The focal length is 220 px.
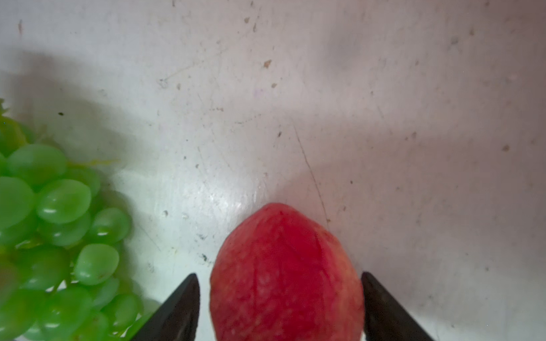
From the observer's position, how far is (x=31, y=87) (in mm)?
127

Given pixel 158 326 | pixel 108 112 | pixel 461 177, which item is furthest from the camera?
pixel 108 112

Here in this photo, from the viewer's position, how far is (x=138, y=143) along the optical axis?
0.120 m

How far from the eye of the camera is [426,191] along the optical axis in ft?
0.317

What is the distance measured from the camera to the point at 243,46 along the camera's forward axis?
0.324 feet

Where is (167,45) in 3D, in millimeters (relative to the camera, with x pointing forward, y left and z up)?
(105, 50, 56)

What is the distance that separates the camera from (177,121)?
0.371 feet

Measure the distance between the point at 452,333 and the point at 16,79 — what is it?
0.262 metres

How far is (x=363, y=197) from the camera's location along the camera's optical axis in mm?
103

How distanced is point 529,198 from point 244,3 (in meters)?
0.141

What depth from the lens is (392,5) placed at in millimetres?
84

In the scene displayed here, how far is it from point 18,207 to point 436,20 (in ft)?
0.580

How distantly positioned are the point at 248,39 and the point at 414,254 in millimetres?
119

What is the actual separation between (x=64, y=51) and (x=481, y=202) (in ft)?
0.697

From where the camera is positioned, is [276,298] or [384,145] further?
[384,145]

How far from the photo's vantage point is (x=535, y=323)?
0.098 metres

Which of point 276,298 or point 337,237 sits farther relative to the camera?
point 337,237

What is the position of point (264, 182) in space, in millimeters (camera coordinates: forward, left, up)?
(111, 4, -5)

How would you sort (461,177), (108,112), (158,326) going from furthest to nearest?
(108,112) > (461,177) > (158,326)

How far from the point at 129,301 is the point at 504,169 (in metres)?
0.200

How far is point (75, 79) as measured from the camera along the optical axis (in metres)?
0.119

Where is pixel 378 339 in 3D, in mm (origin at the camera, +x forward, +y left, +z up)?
(81, -37, -56)
